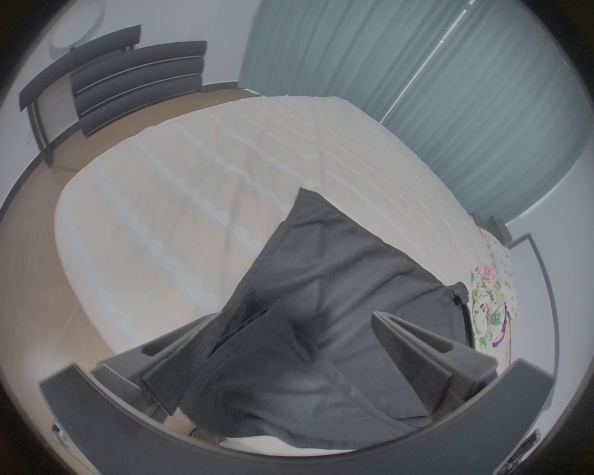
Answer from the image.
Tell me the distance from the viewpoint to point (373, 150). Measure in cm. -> 49.8 cm
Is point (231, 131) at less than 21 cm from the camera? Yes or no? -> no
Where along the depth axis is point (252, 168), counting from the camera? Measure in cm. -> 24.4 cm
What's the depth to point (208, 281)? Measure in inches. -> 5.8 in
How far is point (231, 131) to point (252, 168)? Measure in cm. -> 12.2 cm
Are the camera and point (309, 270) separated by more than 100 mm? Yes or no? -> yes
